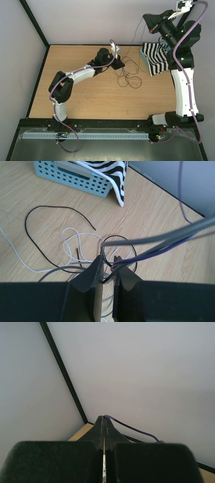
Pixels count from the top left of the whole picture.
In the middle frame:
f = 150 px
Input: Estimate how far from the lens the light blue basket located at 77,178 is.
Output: 37 cm
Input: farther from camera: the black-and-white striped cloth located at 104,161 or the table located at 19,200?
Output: the black-and-white striped cloth
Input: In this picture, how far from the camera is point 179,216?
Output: 49 cm
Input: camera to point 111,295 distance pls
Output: 32 cm
